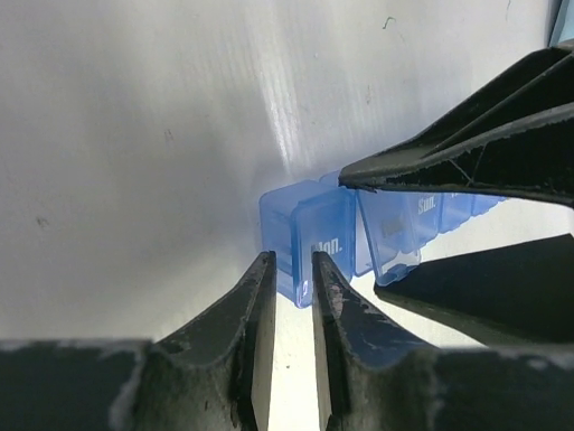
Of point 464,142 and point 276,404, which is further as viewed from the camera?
point 276,404

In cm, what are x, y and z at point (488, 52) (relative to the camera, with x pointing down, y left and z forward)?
(-10.2, -12.6, 26.5)

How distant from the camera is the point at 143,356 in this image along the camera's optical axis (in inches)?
1.35

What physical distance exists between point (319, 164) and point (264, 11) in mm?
61

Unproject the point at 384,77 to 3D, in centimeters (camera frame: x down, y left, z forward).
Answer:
(-6.4, -4.5, 20.0)

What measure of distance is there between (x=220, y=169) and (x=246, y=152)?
12 mm

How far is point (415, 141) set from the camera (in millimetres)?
145

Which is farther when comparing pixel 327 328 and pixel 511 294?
pixel 511 294

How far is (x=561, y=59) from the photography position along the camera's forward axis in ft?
0.372

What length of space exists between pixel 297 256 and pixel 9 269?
0.079m

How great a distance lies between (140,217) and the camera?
0.431 ft

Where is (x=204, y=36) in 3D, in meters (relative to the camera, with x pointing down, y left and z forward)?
(-0.057, 0.026, 0.138)

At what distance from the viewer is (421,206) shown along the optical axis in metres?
0.178

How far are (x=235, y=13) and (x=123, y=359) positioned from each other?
13.6 cm

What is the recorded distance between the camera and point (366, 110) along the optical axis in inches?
7.66

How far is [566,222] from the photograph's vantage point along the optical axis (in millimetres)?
404

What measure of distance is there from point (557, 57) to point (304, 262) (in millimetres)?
97

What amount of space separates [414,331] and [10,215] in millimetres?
204

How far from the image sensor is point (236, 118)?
0.491ft

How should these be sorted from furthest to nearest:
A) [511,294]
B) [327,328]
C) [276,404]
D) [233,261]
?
[276,404], [233,261], [511,294], [327,328]

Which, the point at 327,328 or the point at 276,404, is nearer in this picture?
the point at 327,328

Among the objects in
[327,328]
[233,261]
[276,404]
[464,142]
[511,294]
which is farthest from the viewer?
[276,404]

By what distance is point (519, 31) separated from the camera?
29.4 centimetres
